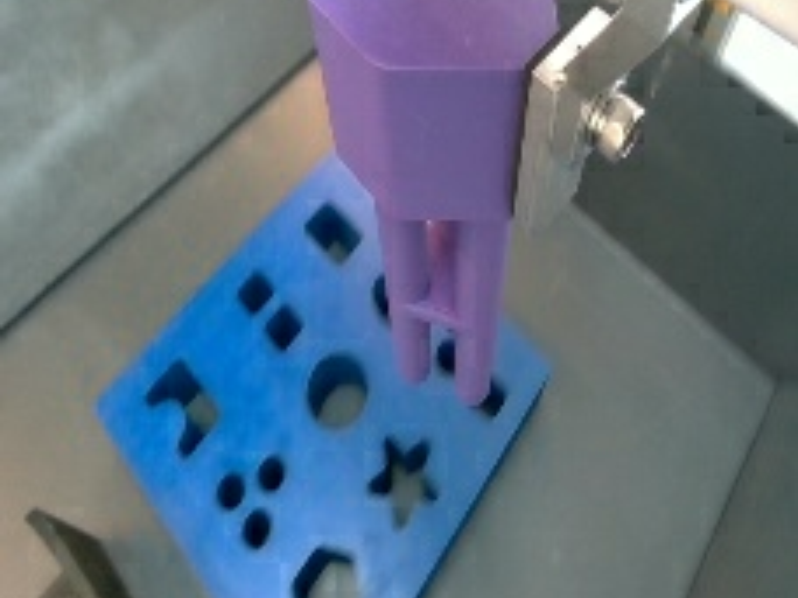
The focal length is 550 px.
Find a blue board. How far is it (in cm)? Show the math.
Pixel: (316, 494)
Endpoints: (184, 307), (444, 552)
Apparent span = sqrt((444 - 184)^2 + (552 - 307)^2) = 357 px
Physical span: about 22.8 cm
Distance = focal length * physical span / apparent span = 550 * 22.8 / 357 = 35.1 cm
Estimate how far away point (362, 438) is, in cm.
36.6
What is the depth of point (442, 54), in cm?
11.4
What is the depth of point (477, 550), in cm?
38.4
